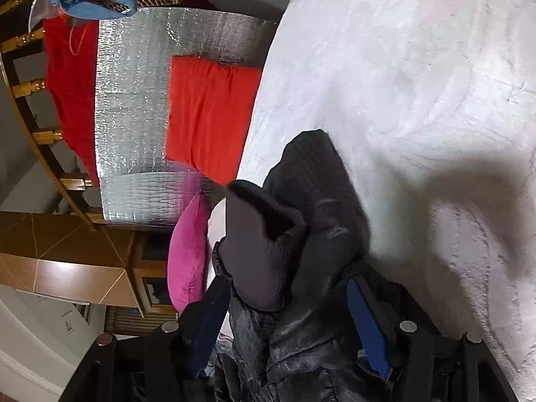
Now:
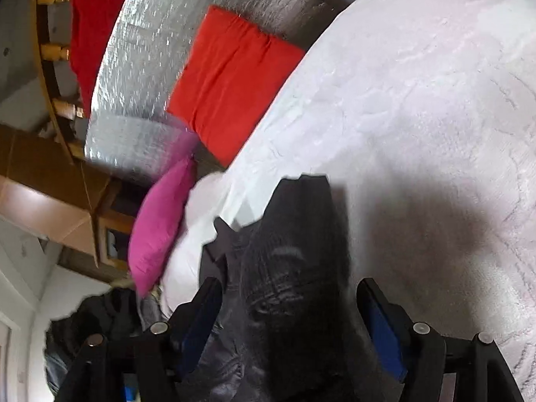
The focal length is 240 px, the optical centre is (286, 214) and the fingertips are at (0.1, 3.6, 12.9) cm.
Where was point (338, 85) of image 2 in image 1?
[286, 89]
